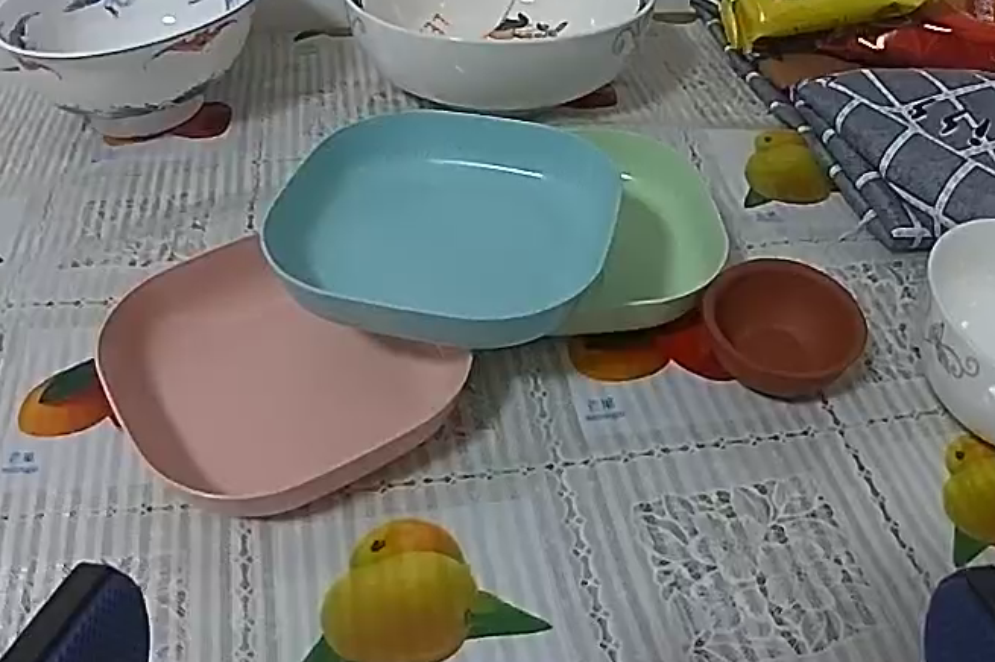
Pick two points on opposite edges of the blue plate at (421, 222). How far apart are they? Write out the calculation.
Actual size ≈ 14.4 cm
Edges: (275, 200), (607, 251)
Apparent size = √((607 - 275)² + (251 - 200)²) = 336 px
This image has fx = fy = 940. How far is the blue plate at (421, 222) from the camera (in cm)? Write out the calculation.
Depth = focal length · actual size / apparent size = 940 · 14.4 / 336 = 40.3 cm
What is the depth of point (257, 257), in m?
0.414
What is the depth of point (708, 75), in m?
0.619
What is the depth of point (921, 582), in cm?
32.3
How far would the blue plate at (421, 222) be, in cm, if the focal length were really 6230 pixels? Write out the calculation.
Depth = focal length · actual size / apparent size = 6230 · 14.4 / 336 = 267.0 cm
